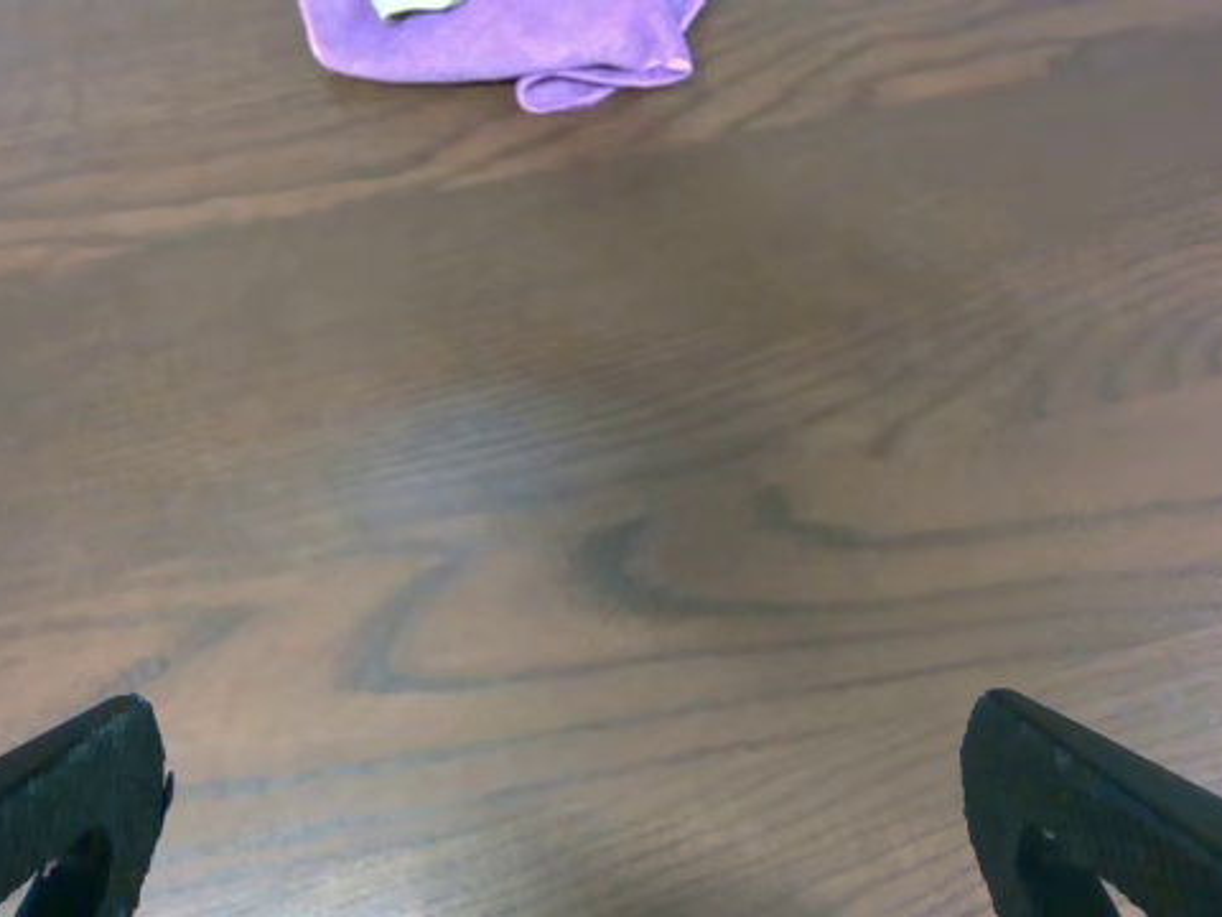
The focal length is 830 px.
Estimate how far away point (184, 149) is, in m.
0.401
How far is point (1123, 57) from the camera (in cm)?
42.6
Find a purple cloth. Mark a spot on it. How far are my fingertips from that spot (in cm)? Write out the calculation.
Where the fingertips would meet: at (548, 757), depth ~ 9.5 cm
Purple cloth: at (576, 49), depth ~ 38.1 cm
Ahead = object depth - fingertip depth = 38.1 - 9.5 = 28.6 cm
Right of the fingertips ~ 1.2 cm
Down from the fingertips ~ -22.2 cm
Distance = sqrt(ahead**2 + right**2 + down**2) = sqrt(28.6**2 + 1.2**2 + (-22.2)**2) = 36.2 cm
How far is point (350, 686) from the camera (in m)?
0.308
